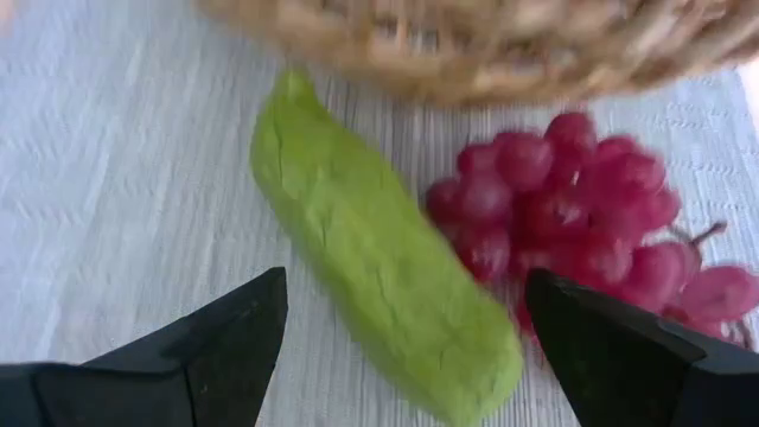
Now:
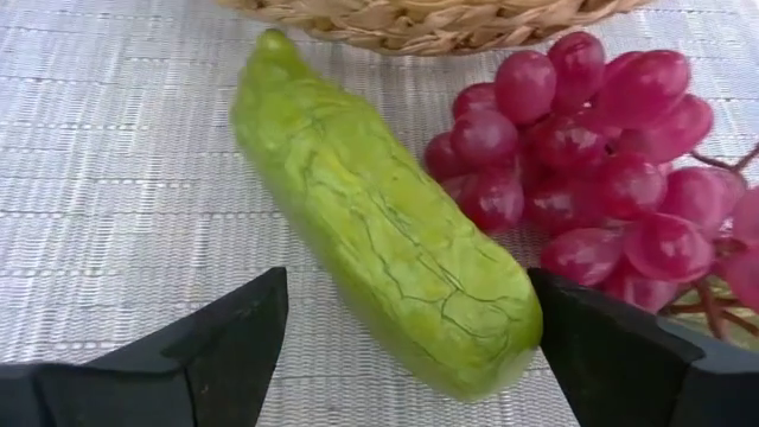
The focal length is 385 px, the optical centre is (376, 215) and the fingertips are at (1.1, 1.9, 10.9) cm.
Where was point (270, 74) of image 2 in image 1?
[291, 116]
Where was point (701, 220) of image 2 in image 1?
[656, 295]
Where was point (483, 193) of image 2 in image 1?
[476, 247]
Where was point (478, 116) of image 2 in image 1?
[479, 179]
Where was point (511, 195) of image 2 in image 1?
[500, 251]
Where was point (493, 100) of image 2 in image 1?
[494, 163]
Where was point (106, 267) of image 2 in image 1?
[120, 275]
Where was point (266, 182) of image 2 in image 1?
[276, 208]
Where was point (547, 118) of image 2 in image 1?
[539, 189]
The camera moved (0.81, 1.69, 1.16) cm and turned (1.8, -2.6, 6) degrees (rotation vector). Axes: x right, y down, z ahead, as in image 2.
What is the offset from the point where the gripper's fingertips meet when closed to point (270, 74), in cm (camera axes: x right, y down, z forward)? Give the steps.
Same point in image 1: (291, 116)
Lens distortion: small
Corrected for the turn = (291, 116) rotated by (-1.8, 2.6, -6) degrees = (301, 138)
Parallax in y = 138 - 74 = 64 px
Pixels from centre = 138 - 215 = -77 px
Depth = (focal length × move down - pixels from centre × move ahead) / parallax = (385 × 1.69 - (-77) × 1.16) / 64 = (650.65 - (-89.32)) / 64 = 739.97 / 64 = 11.6 cm
Right of the camera = (x - centre x) × depth / focal length = (270 - 376) × 11.6 / 385 = -3.2 cm
Down from the camera = (y - centre y) × depth / focal length = (74 - 215) × 11.6 / 385 = -4.2 cm
From the fingertips = (right, down, depth) - fingertips = (-3.2, -4.2, 11.6) - (1.1, 1.9, 10.9) = (-4.3, -6.1, 0.7) cm
Between the fingers? no
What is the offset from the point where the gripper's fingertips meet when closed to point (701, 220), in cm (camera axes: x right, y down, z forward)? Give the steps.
Same point in image 1: (656, 295)
Lens distortion: small
Corrected for the turn = (656, 295) rotated by (-1.8, 2.6, -6) degrees = (693, 279)
Parallax in y = 279 - 220 = 59 px
Pixels from centre = 279 - 215 = 64 px
Depth = (focal length × move down - pixels from centre × move ahead) / parallax = (385 × 1.69 - 64 × 1.16) / 59 = (650.65 - 74.24) / 59 = 576.41 / 59 = 9.8 cm
Right of the camera = (x - centre x) × depth / focal length = (701 - 376) × 9.8 / 385 = 8.3 cm
Down from the camera = (y - centre y) × depth / focal length = (220 - 215) × 9.8 / 385 = 0.1 cm
From the fingertips = (right, down, depth) - fingertips = (8.3, 0.1, 9.8) - (1.1, 1.9, 10.9) = (7.2, -1.8, -1.1) cm
Between the fingers? no
